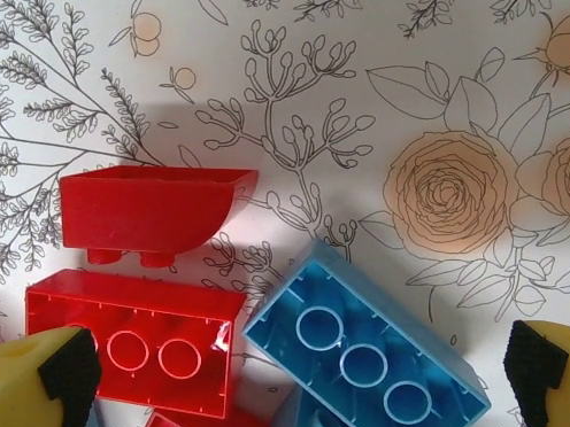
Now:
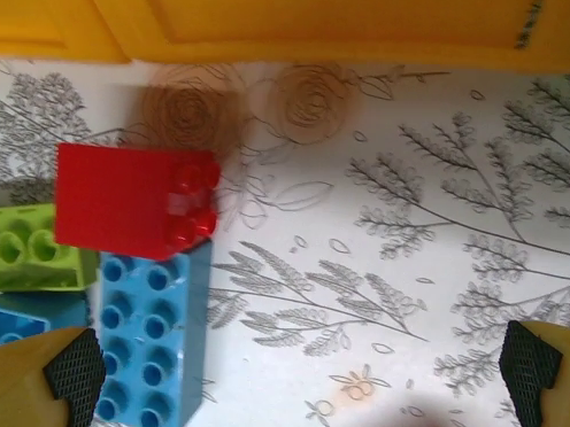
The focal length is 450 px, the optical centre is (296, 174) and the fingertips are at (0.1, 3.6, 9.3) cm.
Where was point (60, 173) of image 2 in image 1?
out of view
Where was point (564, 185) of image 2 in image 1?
[33, 82]
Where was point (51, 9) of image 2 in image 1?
out of view
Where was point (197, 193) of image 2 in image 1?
out of view
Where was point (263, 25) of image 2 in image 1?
out of view
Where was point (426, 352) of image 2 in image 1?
out of view
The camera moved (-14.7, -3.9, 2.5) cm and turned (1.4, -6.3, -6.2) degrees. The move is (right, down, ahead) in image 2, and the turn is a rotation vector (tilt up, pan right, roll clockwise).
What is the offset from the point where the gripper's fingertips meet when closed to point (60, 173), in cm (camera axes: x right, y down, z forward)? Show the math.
Match in image 1: out of view, so can't triangulate
Depth ~ 13.4 cm
Right of the camera = (x - centre x) * depth / focal length = (60 - 296) * 13.4 / 450 = -7.0 cm
Down from the camera = (y - centre y) * depth / focal length = (173 - 174) * 13.4 / 450 = 0.0 cm
From the fingertips = (right, down, depth) - fingertips = (-7.0, 0.0, 13.4) - (0.1, 3.6, 9.3) = (-7.1, -3.6, 4.1) cm
Is that point where the fingertips would close? no
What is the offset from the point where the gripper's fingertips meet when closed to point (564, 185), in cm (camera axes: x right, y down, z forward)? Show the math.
Match in image 1: (33, 82)
Lens distortion: small
Without the rotation = (33, 82) rotated by (-1.4, 6.3, 6.2) degrees = (107, 74)
Shift in x = 107 - 564 = -457 px
Pixels from centre = 107 - 296 = -189 px
Depth = (focal length * move right - pixels from centre * move ahead) / shift = (450 * (-14.7) - (-189) * 2.5) / (-457) = (-6615 - (-472.5)) / (-457) = -6142.5 / (-457) = 13.4 cm
Right of the camera = (x - centre x) * depth / focal length = (564 - 296) * 13.4 / 450 = 8.0 cm
Down from the camera = (y - centre y) * depth / focal length = (185 - 174) * 13.4 / 450 = 0.3 cm
From the fingertips = (right, down, depth) - fingertips = (8.0, 0.3, 13.4) - (0.1, 3.6, 9.3) = (7.9, -3.3, 4.1) cm
Is that point where the fingertips would close? no
